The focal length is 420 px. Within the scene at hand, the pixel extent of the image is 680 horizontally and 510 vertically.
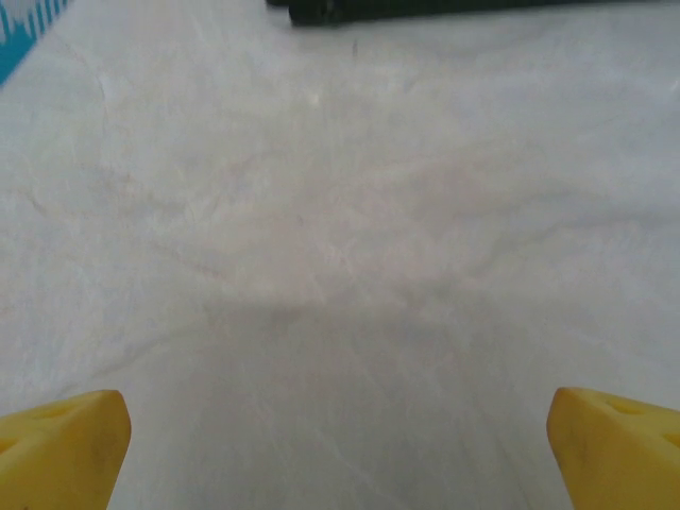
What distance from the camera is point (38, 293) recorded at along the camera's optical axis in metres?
0.183

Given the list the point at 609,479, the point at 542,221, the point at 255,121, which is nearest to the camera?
the point at 609,479

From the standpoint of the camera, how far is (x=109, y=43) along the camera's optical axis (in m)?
0.268

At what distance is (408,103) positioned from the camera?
196 mm

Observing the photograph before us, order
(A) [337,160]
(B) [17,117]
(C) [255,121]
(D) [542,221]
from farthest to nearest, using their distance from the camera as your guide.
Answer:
(B) [17,117]
(C) [255,121]
(A) [337,160]
(D) [542,221]

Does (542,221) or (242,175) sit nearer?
(542,221)

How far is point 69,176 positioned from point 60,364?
103mm

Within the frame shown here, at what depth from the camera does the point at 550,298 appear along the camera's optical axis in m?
0.143

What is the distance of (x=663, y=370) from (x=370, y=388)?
0.296ft

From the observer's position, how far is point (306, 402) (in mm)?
141

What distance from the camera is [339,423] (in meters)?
0.136

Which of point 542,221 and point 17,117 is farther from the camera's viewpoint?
point 17,117

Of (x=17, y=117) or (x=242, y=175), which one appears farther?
(x=17, y=117)

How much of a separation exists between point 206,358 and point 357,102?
0.446 feet

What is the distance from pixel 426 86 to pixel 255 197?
98mm

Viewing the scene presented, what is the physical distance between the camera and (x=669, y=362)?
0.127m

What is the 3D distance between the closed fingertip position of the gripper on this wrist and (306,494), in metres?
0.053

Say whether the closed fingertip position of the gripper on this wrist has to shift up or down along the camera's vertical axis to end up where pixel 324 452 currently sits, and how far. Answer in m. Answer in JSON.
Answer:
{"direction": "down", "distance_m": 0.027}

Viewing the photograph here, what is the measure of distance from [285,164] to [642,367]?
0.508 ft

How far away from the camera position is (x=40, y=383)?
162mm

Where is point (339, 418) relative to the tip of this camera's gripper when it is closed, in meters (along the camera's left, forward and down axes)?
(-0.001, 0.044, 0.018)

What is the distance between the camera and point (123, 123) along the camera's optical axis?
227mm

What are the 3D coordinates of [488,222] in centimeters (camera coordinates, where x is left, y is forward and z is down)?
(-5.9, 16.0, -1.3)

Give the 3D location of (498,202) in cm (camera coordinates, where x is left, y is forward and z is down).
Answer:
(-6.5, 16.3, -2.1)

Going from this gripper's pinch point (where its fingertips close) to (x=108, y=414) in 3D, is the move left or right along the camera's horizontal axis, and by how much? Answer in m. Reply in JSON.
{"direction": "left", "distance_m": 0.048}

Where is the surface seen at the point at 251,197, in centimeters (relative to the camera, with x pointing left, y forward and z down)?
(3.7, 18.7, -2.7)

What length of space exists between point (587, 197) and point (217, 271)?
0.485ft
